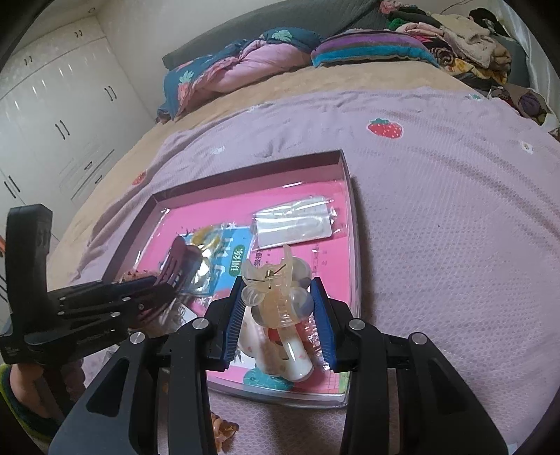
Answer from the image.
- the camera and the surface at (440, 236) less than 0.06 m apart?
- no
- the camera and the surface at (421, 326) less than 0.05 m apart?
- no
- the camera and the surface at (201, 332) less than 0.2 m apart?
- yes
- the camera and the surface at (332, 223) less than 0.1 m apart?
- no
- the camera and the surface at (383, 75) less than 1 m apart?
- yes
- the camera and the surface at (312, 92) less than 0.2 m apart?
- no
